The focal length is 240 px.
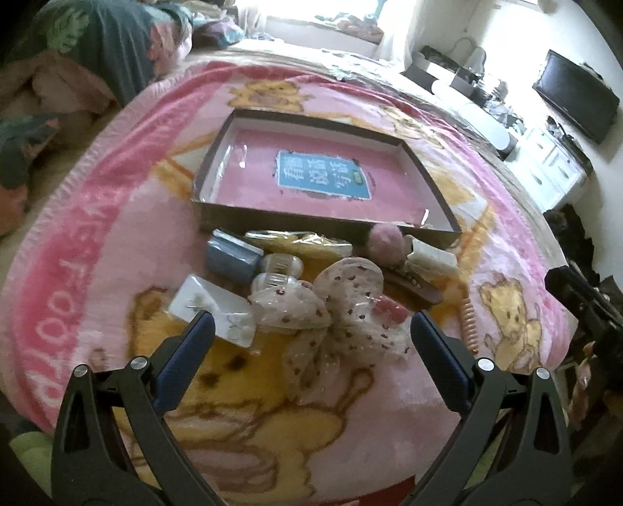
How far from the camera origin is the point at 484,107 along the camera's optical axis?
58.46 inches

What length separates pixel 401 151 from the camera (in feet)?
1.277

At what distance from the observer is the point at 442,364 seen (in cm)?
7.5

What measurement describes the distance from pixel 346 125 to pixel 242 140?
6.74 inches

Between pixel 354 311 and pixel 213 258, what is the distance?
113 millimetres

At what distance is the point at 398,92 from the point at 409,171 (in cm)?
65.0

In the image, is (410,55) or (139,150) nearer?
(139,150)

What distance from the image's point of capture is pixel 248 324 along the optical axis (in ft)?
0.528

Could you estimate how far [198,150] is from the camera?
0.963 feet

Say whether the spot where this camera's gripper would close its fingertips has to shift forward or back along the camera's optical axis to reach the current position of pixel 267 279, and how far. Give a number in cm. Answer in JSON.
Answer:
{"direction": "forward", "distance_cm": 4.1}

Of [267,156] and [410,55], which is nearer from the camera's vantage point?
[267,156]

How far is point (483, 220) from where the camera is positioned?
37.5cm

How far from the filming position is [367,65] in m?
1.157

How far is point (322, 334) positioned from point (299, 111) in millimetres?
437

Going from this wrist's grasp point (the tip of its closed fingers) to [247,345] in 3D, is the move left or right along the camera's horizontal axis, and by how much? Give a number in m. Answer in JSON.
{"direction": "left", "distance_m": 0.044}

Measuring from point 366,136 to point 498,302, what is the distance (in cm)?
33.8

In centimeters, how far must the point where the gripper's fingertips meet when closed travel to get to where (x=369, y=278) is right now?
4.9

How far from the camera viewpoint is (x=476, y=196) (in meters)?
0.422

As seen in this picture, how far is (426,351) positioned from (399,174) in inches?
13.20

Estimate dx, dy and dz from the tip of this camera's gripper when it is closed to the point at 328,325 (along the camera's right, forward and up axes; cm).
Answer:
(1.2, 2.5, -1.7)

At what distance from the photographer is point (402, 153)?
1.262ft

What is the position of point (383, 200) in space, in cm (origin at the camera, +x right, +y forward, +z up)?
(9.8, 30.8, 6.4)

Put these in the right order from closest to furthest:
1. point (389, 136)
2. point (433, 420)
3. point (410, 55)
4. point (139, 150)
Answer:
point (433, 420) < point (139, 150) < point (389, 136) < point (410, 55)

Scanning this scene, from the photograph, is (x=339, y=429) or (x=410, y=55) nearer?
(x=339, y=429)

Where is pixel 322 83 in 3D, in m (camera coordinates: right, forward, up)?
(0.033, 0.593, 0.490)

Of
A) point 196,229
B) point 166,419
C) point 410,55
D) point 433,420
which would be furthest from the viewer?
point 410,55

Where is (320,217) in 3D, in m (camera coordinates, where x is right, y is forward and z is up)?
(0.008, 0.207, 0.027)
